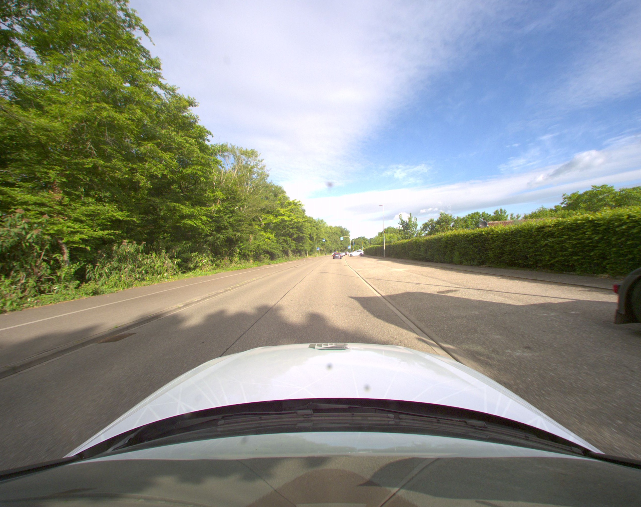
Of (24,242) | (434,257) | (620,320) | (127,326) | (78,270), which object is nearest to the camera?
(620,320)

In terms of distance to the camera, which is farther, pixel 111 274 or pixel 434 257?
pixel 434 257

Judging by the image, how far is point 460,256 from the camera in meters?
16.2

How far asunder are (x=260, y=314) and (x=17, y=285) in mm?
8703

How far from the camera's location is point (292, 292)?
9574 millimetres

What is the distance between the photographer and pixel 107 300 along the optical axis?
8.91m

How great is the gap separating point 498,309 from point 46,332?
34.2ft

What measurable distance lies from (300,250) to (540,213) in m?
46.7

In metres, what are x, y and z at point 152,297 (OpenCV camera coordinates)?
(-6.82, 1.79, 9.51)

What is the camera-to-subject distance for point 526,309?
5.34m

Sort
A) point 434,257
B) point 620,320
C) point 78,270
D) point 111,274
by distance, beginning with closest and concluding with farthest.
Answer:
point 620,320, point 78,270, point 111,274, point 434,257

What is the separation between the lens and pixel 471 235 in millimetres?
14889

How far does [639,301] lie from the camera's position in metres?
3.43

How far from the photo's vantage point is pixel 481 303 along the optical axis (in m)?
6.20

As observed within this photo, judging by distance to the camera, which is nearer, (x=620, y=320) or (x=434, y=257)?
(x=620, y=320)

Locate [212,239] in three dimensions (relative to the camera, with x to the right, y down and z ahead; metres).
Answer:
(-9.75, -1.08, 20.86)

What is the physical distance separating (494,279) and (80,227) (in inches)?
654

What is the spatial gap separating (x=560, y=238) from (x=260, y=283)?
13.8 m

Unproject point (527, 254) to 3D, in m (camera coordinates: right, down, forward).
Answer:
(9.05, 0.12, 10.71)

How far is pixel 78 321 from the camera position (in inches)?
249

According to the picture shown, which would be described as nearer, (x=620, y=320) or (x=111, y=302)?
(x=620, y=320)

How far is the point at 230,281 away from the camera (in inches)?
574

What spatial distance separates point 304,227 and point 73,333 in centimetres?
4245
